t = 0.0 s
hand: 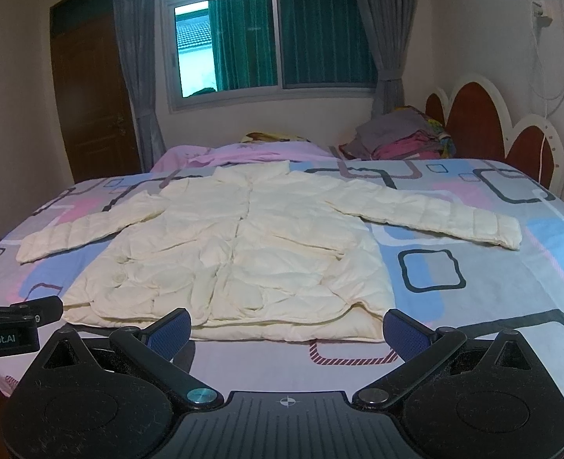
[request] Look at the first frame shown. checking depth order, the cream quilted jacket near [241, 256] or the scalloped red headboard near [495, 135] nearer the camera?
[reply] The cream quilted jacket
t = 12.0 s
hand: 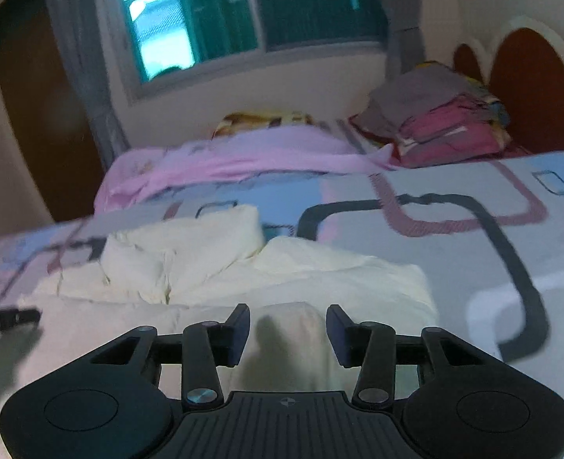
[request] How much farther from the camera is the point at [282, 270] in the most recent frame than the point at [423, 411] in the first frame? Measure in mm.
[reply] 220 millimetres
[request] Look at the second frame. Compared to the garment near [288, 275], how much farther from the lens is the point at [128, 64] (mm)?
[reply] 1122 millimetres
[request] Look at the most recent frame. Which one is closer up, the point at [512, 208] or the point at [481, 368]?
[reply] The point at [481, 368]
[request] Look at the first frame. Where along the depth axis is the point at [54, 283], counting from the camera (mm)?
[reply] 443 millimetres
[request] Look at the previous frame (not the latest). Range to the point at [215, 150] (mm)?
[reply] 1196 millimetres
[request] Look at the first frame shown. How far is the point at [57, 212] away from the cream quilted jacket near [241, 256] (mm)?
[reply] 706 millimetres
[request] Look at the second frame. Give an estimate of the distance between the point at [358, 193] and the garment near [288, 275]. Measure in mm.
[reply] 190 millimetres
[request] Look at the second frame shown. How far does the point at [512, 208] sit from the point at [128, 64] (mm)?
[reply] 1908 millimetres
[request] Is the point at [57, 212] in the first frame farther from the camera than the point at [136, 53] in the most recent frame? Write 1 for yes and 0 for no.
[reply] 0
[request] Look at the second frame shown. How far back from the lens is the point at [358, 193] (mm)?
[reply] 393 millimetres
